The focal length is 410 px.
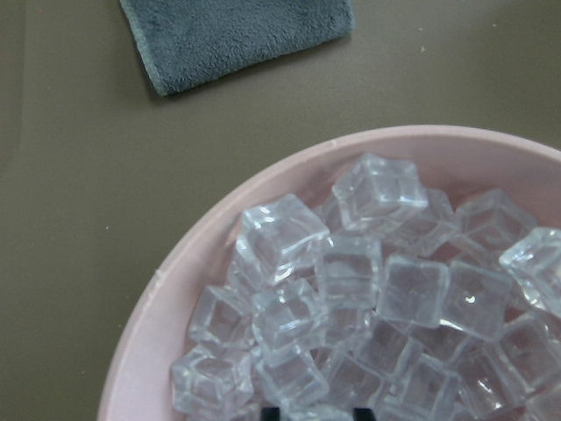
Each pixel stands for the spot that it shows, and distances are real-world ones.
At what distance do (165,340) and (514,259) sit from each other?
12.3 cm

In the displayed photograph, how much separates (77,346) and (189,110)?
0.475 feet

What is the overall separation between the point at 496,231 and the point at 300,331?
8.1 centimetres

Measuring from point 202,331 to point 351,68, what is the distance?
173 millimetres

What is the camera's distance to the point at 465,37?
245mm

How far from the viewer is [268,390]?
16.0cm

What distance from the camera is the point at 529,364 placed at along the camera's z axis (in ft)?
0.492

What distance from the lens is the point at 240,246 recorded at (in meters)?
0.140

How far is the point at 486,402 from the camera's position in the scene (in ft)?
0.506

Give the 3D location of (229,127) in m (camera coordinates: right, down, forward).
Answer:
(-0.031, -0.048, 0.237)

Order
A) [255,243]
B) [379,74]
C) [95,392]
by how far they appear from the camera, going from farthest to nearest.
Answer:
[379,74] → [95,392] → [255,243]

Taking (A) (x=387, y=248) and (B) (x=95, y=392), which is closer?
(A) (x=387, y=248)

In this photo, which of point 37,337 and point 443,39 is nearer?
point 37,337

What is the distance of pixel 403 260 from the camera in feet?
0.492

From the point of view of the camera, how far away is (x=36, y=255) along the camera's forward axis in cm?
22.6

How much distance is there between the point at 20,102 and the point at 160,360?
193 mm

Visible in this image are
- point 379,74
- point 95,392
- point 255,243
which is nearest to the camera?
point 255,243

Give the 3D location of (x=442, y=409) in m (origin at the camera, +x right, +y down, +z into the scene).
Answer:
(0.063, 0.078, 0.159)

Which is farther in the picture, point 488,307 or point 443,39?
point 443,39

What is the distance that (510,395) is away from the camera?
15.1cm

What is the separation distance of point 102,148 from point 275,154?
0.331 ft

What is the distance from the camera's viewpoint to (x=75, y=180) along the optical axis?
23.3cm

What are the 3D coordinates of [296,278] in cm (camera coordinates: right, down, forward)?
(0.6, 2.6, 15.0)
